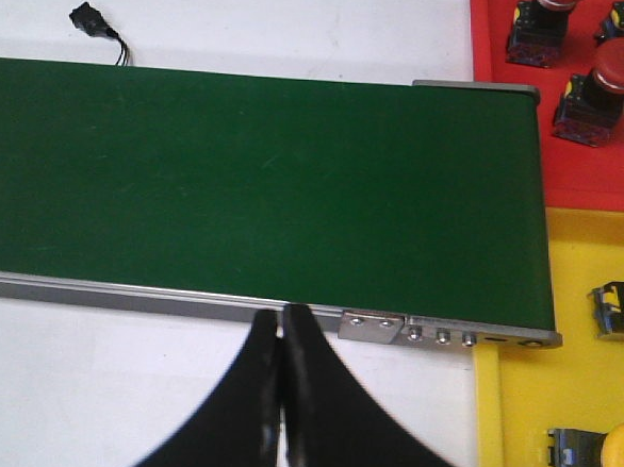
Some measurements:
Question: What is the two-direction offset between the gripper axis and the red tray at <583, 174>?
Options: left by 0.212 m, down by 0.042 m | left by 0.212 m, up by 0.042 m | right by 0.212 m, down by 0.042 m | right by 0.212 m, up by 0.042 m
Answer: right by 0.212 m, down by 0.042 m

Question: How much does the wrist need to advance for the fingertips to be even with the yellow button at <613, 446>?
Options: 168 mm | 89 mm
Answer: 89 mm

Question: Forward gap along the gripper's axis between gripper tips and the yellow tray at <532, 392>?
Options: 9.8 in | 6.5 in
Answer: 6.5 in

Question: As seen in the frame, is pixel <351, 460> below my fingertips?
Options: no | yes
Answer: yes

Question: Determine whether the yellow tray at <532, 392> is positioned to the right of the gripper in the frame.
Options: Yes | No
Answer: Yes

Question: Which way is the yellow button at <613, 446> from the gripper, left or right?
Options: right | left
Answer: right

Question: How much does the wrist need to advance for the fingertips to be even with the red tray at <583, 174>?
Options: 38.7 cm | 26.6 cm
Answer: 26.6 cm

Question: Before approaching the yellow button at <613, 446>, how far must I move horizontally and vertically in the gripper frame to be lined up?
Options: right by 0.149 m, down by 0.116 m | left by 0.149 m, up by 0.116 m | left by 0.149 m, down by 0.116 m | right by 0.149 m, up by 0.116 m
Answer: right by 0.149 m, down by 0.116 m

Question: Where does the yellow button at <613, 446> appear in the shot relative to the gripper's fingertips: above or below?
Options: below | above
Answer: below

